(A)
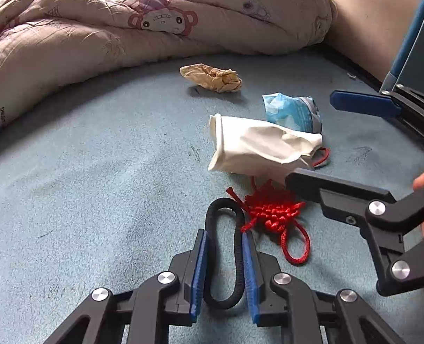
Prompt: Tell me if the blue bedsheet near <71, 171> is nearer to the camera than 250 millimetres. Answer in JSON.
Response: {"result": true}

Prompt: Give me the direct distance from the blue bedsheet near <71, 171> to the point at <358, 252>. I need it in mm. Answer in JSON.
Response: {"result_mm": 238}

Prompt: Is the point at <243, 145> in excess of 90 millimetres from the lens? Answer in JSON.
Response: {"result": true}

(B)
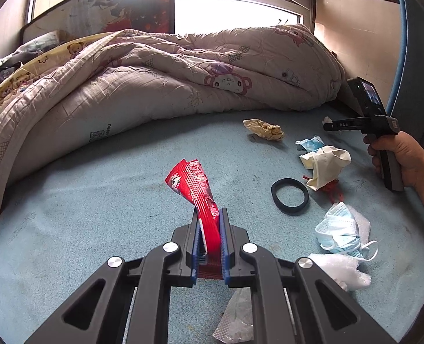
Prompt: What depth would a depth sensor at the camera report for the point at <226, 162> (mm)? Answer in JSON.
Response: {"result_mm": 261}

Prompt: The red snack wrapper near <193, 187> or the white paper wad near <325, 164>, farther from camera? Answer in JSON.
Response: {"result": "white paper wad"}

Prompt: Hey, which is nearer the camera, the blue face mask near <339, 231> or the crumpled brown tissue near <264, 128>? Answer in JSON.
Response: {"result": "blue face mask"}

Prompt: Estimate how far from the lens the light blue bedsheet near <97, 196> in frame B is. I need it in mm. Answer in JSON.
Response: {"result_mm": 199}

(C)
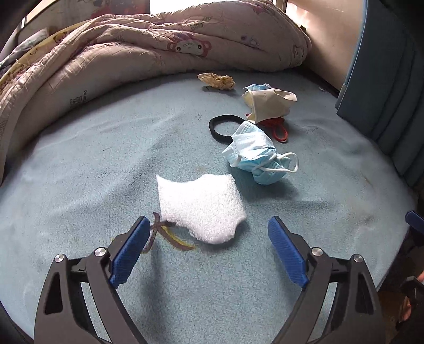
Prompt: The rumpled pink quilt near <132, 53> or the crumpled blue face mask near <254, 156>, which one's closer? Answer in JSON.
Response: {"result": "crumpled blue face mask"}

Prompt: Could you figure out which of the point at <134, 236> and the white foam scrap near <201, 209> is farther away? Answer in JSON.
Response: {"result": "white foam scrap near <201, 209>"}

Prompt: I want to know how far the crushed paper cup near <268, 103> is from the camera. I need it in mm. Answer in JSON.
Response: {"result_mm": 190}

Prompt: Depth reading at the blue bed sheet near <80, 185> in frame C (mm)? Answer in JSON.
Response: {"result_mm": 143}

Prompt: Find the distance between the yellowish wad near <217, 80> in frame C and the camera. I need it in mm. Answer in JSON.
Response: {"result_mm": 276}

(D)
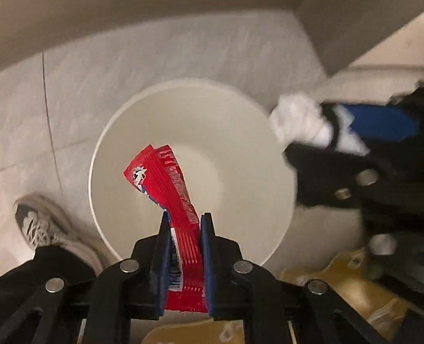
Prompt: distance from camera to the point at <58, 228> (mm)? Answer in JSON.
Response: {"result_mm": 376}

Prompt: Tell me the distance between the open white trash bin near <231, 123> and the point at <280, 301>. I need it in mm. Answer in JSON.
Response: {"result_mm": 293}

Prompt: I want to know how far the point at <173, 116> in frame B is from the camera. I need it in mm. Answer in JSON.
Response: {"result_mm": 360}

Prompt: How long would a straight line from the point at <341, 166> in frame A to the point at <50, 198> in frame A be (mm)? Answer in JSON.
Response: {"result_mm": 262}

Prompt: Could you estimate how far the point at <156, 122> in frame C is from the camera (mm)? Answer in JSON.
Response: {"result_mm": 215}

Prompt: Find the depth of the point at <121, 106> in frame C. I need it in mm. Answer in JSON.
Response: {"result_mm": 252}

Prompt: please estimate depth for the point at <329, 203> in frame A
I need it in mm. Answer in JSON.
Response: {"result_mm": 85}

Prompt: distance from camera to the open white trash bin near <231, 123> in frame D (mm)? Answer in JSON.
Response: {"result_mm": 336}

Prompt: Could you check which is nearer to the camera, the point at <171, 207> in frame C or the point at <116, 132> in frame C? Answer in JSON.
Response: {"result": "point at <171, 207> in frame C"}

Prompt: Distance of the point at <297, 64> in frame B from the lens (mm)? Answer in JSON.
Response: {"result_mm": 340}

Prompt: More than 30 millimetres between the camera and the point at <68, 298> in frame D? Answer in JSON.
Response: {"result": true}

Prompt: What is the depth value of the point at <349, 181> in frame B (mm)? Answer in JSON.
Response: {"result_mm": 230}

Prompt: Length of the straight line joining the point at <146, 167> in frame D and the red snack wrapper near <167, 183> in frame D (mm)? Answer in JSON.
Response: {"result_mm": 20}

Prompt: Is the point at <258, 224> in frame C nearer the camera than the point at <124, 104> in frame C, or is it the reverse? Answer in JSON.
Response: {"result": "point at <258, 224> in frame C"}

